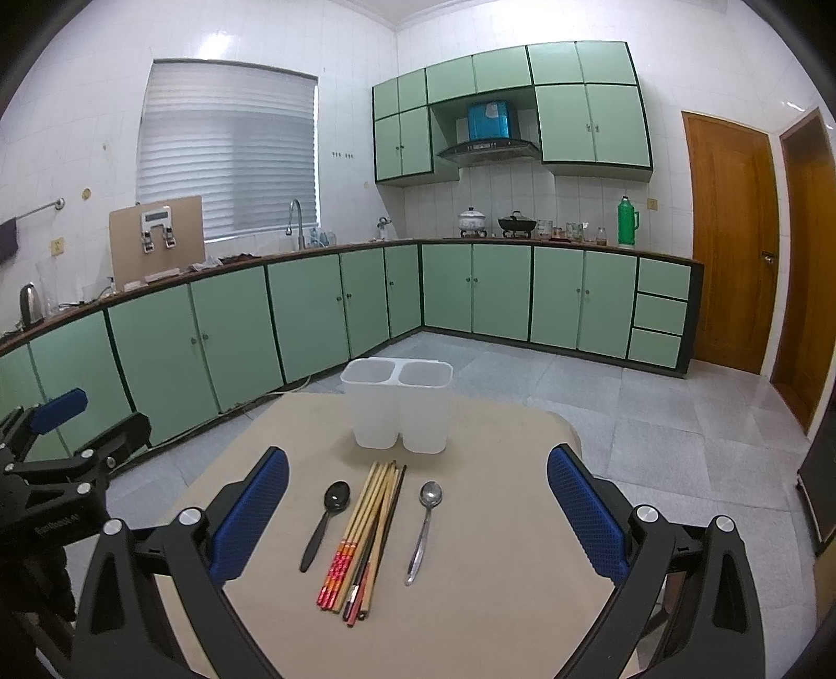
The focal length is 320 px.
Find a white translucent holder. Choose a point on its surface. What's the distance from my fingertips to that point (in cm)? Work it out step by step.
Where the fingertips would meet: pixel (419, 443), depth ≈ 12.9 cm
White translucent holder: pixel (398, 413), depth ≈ 45.5 cm
Ahead = object depth - fingertip depth = 45.5 - 12.9 = 32.6 cm
Right of the fingertips ≈ -2.7 cm
Down from the fingertips ≈ 4.7 cm
Total distance = √(ahead² + right² + down²) = √(32.6² + (-2.7)² + 4.7²) = 33.0 cm
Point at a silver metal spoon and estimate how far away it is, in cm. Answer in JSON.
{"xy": [425, 528], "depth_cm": 32.9}
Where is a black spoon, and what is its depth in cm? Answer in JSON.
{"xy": [325, 523], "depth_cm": 33.6}
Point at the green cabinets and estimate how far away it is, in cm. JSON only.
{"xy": [314, 318], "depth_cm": 182.3}
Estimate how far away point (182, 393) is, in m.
1.238
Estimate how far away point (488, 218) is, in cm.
267.1
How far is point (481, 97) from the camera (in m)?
1.918
